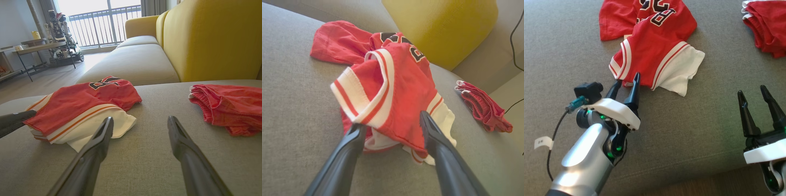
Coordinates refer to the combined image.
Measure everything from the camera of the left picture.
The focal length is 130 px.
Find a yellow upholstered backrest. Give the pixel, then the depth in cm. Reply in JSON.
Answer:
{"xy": [217, 38], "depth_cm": 51.3}

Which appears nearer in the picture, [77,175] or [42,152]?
[77,175]

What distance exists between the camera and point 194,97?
30.1cm

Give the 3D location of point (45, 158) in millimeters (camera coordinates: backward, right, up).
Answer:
(-237, -153, -109)

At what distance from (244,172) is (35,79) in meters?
2.712

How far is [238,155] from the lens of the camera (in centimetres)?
18.7

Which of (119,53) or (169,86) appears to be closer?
(169,86)

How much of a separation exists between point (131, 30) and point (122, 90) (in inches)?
109.97

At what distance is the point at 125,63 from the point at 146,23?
2.176 m

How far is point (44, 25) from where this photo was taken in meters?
2.870

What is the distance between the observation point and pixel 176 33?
781mm

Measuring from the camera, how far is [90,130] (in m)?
0.252

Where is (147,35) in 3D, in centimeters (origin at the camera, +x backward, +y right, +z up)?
(-257.7, 30.9, 115.5)

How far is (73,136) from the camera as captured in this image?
246 mm

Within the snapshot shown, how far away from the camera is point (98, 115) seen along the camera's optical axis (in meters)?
0.265

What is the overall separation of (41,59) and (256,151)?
350.2 cm

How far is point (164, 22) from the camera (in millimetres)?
1576
